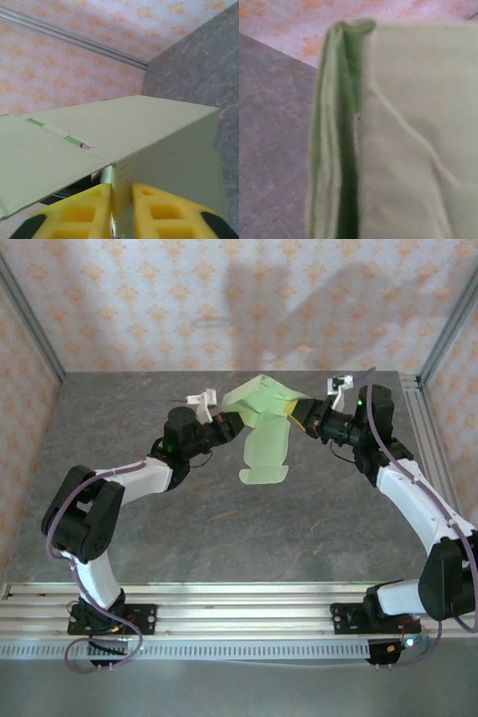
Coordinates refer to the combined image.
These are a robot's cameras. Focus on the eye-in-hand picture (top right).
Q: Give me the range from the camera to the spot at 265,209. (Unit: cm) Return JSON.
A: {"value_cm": 38.6}
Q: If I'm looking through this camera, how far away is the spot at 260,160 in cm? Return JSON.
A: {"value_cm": 41.9}
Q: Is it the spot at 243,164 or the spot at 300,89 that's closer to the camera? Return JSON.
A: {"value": "spot at 243,164"}
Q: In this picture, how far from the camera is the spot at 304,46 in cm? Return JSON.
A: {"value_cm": 60.6}
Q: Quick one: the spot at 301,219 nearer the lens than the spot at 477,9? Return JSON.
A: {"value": true}
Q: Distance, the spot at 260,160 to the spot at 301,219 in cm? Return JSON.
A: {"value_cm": 7.3}
